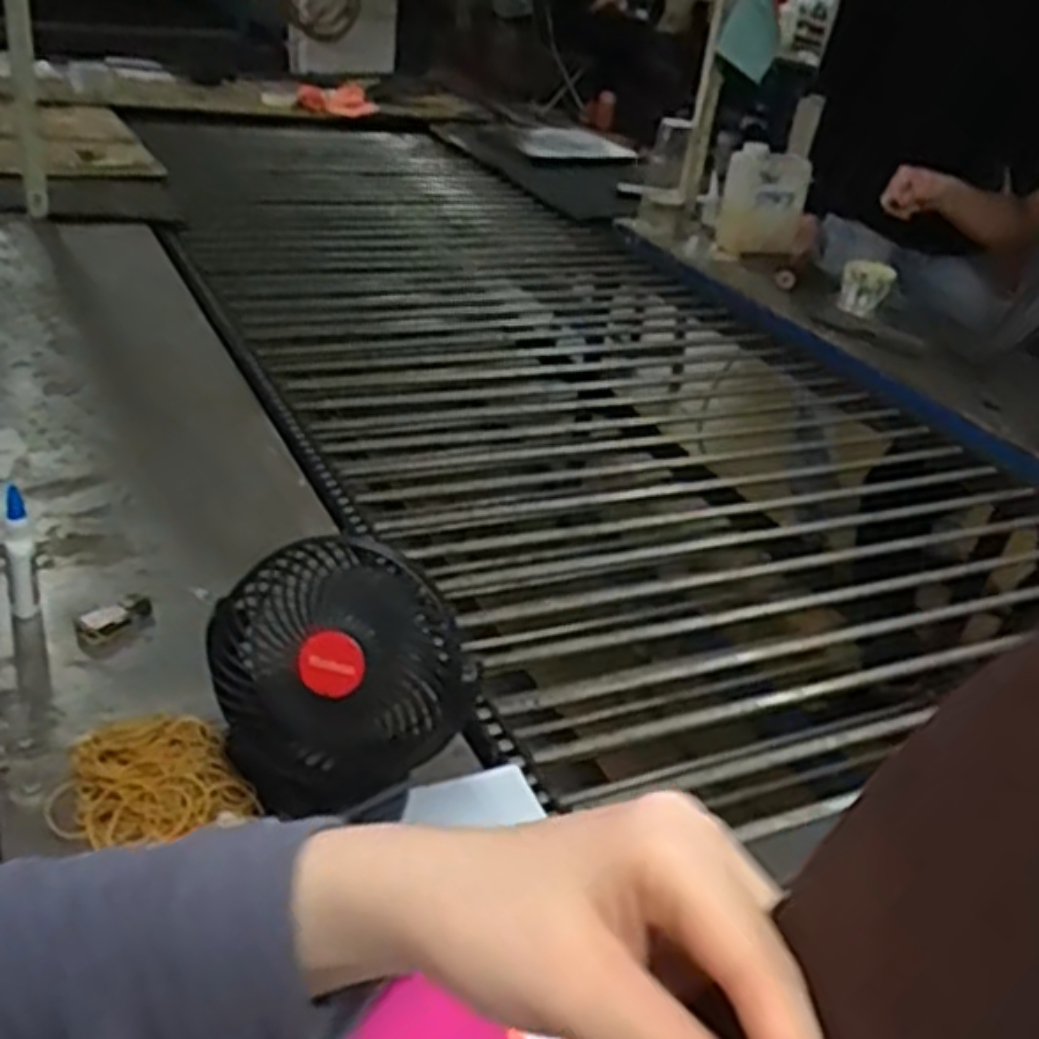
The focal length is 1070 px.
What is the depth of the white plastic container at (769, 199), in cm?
185.6
